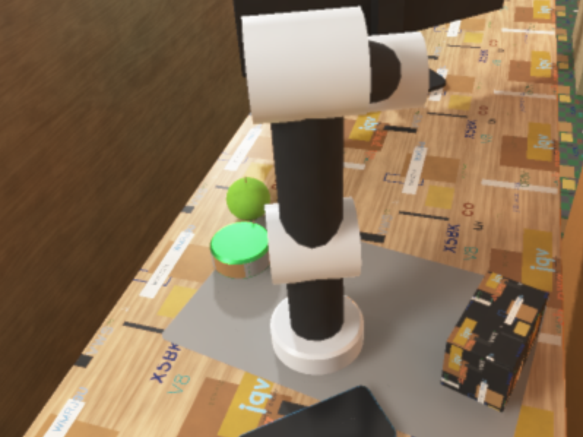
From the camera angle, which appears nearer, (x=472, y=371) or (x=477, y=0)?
(x=472, y=371)

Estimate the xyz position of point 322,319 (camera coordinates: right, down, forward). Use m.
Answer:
(0.034, 0.111, 0.688)

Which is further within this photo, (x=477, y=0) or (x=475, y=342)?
(x=477, y=0)

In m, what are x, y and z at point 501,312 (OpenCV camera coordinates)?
(0.227, 0.101, 0.673)

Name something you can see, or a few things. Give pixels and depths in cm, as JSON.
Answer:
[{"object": "box", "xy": [493, 339], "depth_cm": 64.5}, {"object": "can", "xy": [240, 250], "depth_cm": 83.7}]

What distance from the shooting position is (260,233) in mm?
862

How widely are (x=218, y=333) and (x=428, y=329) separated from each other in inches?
10.12

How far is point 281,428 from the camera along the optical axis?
0.657 meters

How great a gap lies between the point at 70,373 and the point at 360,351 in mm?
342

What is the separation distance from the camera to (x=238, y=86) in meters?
1.876

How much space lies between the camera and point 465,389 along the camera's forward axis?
0.676 metres

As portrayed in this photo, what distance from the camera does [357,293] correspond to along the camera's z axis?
0.812 meters

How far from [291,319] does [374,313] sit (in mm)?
125

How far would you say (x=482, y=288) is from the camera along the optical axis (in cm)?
70.1

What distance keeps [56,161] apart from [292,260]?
0.665 metres

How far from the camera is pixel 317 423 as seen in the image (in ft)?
2.164

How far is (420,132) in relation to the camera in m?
1.102
